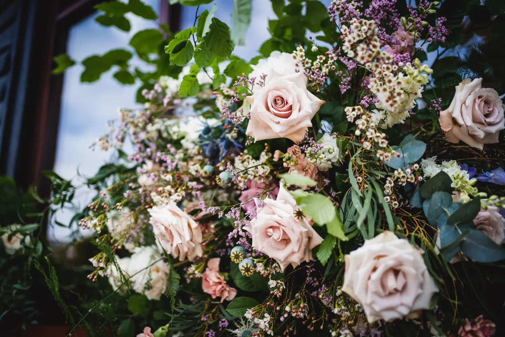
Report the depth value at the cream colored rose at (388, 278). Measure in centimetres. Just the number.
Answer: 28.1
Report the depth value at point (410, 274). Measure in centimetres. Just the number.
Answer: 27.8
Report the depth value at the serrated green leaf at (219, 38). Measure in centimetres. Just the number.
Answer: 37.1
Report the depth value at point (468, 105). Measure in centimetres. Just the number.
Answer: 36.2
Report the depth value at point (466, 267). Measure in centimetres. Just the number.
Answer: 33.3
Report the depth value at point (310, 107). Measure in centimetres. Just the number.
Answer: 36.0
